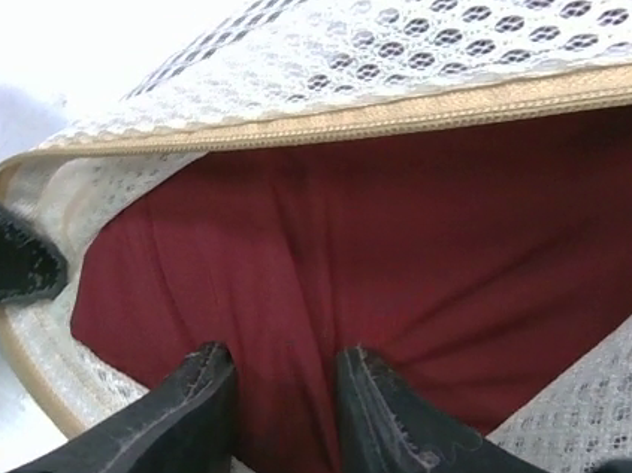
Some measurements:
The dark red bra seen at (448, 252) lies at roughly 142 millimetres from the camera.
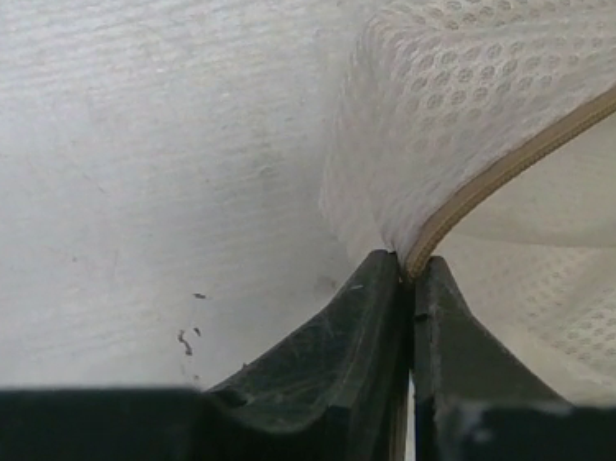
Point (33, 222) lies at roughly 233 millimetres from the camera.
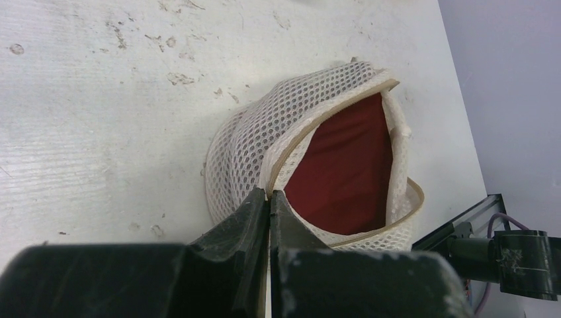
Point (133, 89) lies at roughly 213 millimetres from the camera.
